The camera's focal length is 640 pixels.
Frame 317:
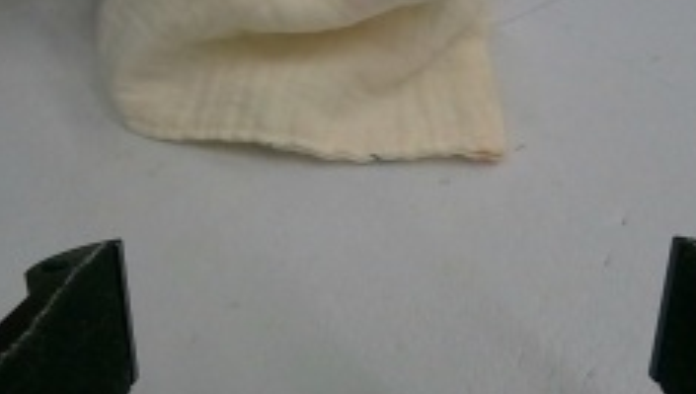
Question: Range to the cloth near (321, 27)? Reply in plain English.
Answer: About 21.1 cm from the camera.

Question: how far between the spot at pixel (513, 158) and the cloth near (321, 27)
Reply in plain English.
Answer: It's about 7.7 cm.

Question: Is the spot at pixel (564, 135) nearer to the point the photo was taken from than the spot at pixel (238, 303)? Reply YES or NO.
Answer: NO

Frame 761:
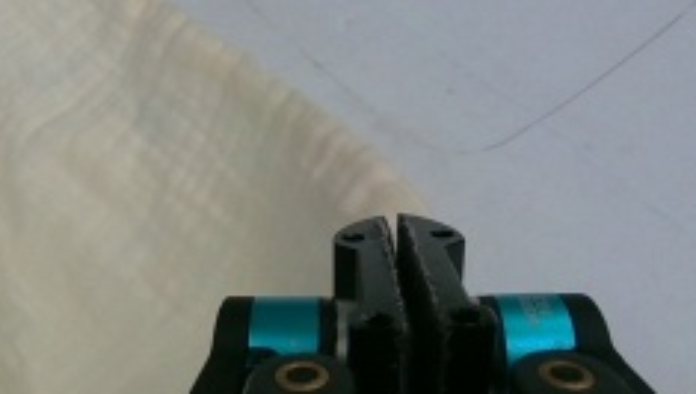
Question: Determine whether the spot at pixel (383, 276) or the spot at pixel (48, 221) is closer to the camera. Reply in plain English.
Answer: Pretty sure it's the spot at pixel (383, 276).

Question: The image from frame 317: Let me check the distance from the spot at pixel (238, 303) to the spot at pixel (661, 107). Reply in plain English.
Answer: Best guess: 17.4 cm.

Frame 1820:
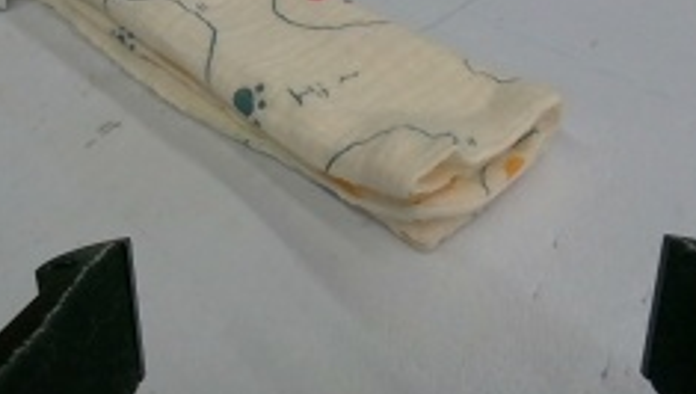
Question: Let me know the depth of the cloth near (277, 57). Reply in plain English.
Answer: I'd estimate 21.6 cm.

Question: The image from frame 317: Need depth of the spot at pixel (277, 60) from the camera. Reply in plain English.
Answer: 22.4 cm from the camera.

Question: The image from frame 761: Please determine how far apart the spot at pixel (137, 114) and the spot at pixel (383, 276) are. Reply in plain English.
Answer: My estimate is 13.6 cm.

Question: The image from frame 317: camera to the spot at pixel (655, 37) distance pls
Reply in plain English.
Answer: It's 28.1 cm away.

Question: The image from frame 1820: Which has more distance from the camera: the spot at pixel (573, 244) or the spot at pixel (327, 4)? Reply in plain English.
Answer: The spot at pixel (327, 4) is the more distant one.

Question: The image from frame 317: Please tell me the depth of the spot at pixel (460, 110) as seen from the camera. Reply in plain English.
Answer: 23.6 cm.

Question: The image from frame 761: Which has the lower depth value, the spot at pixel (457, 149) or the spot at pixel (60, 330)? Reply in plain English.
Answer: The spot at pixel (60, 330), I think.

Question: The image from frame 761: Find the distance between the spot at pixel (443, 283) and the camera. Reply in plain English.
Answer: Somewhere near 8.7 cm.

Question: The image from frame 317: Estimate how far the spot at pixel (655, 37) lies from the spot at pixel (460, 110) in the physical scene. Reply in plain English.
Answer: I get 10.6 cm.

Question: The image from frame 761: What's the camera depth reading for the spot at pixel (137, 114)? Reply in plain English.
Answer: I'd estimate 20.1 cm.

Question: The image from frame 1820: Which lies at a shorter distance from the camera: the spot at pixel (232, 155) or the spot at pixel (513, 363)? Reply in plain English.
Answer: The spot at pixel (513, 363) sits closer.

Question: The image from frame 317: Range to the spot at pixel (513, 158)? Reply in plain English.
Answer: I'd estimate 22.0 cm.

